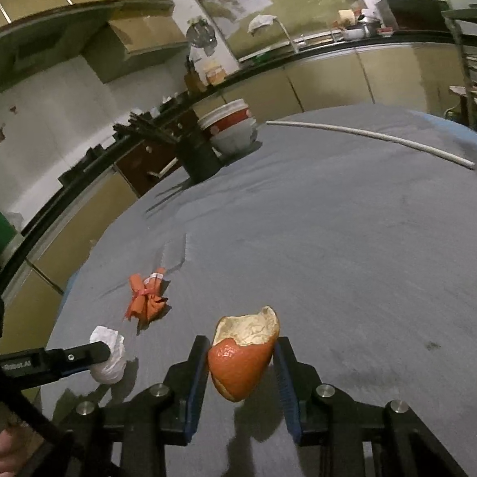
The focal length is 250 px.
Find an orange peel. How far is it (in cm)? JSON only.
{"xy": [243, 359], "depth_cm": 10.7}
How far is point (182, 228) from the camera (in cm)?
38.7
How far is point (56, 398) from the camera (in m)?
0.260
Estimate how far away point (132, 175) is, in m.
0.770
